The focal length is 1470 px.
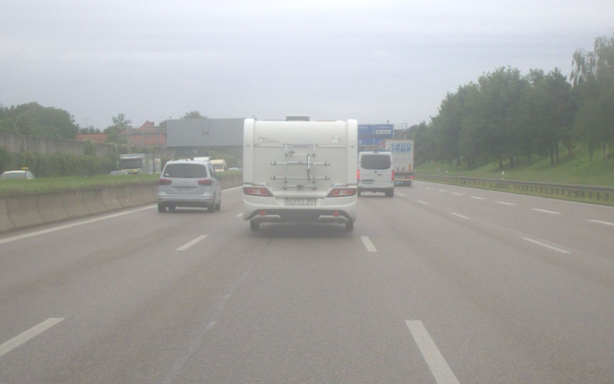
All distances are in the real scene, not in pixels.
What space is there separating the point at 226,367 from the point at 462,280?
8993 mm

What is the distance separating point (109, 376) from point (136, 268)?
1063cm

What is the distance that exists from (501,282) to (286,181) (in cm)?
1119

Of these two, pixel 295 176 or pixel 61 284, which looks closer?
pixel 61 284

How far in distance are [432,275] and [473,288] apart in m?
1.83

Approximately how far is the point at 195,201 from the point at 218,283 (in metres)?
26.9

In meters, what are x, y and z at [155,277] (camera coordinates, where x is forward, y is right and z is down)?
(19.46, -2.00, 1.13)

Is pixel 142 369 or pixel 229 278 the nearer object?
pixel 142 369

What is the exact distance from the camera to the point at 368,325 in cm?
1414

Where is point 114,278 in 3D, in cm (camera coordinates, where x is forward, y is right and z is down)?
(1939, -254, 113)

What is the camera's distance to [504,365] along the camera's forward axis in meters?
11.4

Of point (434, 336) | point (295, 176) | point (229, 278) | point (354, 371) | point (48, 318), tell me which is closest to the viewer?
point (354, 371)

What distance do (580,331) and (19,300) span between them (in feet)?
20.5

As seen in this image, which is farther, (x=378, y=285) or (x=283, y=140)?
(x=283, y=140)

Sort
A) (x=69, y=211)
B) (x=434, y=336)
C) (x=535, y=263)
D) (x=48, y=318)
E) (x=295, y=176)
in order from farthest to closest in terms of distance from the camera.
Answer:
(x=69, y=211) → (x=295, y=176) → (x=535, y=263) → (x=48, y=318) → (x=434, y=336)

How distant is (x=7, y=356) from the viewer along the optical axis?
11643mm

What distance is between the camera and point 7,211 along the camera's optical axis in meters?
31.8

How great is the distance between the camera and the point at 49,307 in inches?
615

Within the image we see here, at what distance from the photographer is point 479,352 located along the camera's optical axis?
12.1 m

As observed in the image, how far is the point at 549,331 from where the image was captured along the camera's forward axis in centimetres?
1365

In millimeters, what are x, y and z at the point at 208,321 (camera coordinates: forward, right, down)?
(14503, -970, 1267)

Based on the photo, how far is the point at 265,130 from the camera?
30.1 meters

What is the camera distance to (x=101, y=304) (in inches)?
629
